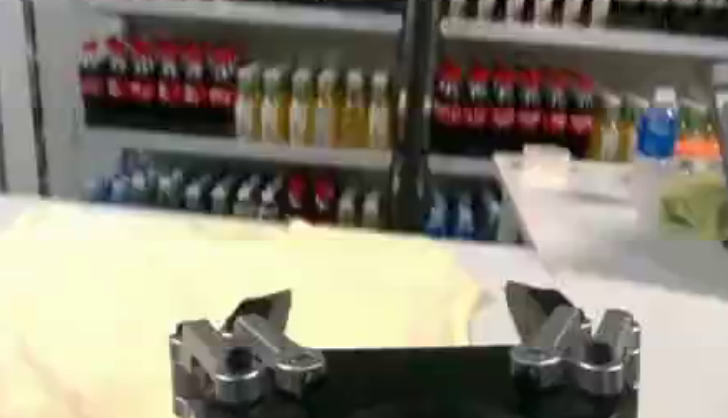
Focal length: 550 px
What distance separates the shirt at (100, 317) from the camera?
In this image, the depth of the shirt at (100, 317) is roughly 41.7 centimetres.
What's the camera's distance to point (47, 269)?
The distance from the camera to point (47, 269) comes out to 47.1 centimetres.
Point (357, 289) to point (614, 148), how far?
In the real scene, point (357, 289) and point (614, 148) are separated by 79.9 centimetres, point to point.
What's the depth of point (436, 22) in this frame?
From the viewpoint of this photo, point (436, 22) is 129.1 centimetres away.
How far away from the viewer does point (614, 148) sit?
The image puts point (614, 148) at a depth of 107.0 centimetres.
